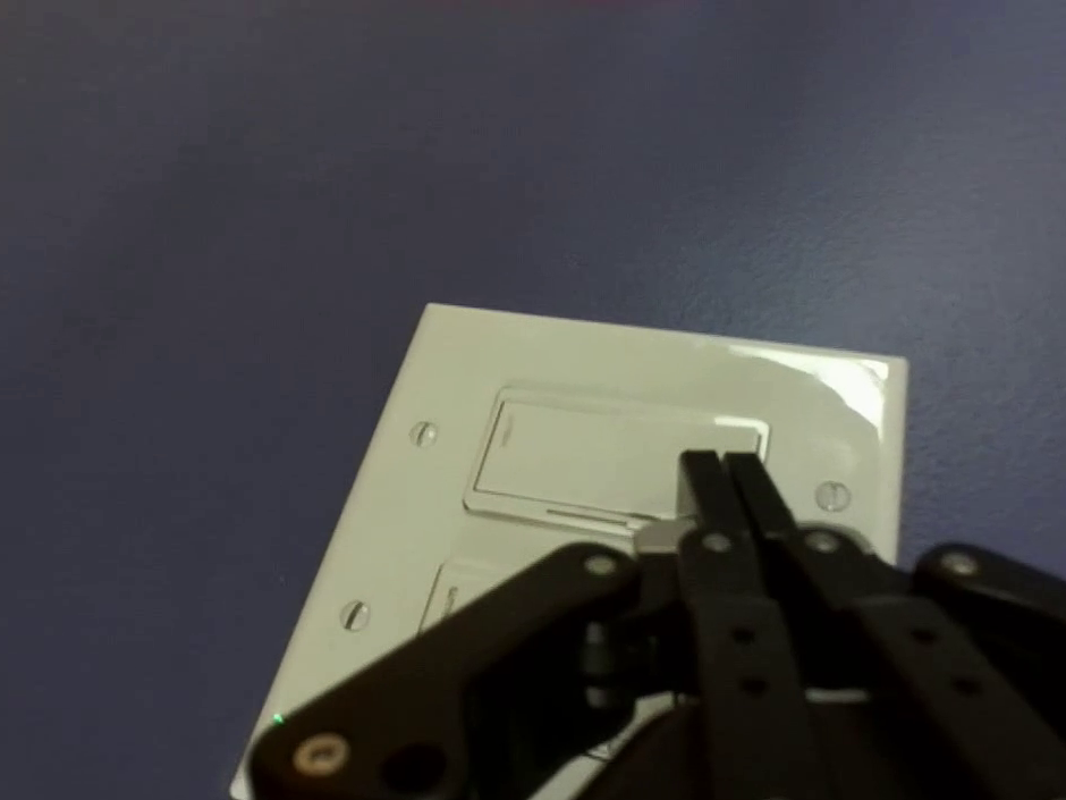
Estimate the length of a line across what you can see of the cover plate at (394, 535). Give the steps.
Physical size ≈ 13.8 cm
Edge pixels: (337, 523), (906, 365)
Apparent size = √((906 − 337)² + (523 − 365)²) = 591 px
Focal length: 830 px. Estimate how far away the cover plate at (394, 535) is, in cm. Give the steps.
Depth = focal length × physical size / apparent size = 830 × 13.8 / 591 = 19.4 cm
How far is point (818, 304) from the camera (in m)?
0.209
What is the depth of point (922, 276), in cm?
20.8
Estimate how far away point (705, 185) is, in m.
0.236
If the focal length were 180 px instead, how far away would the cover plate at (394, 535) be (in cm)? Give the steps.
Depth = focal length × physical size / apparent size = 180 × 13.8 / 591 = 4.2 cm
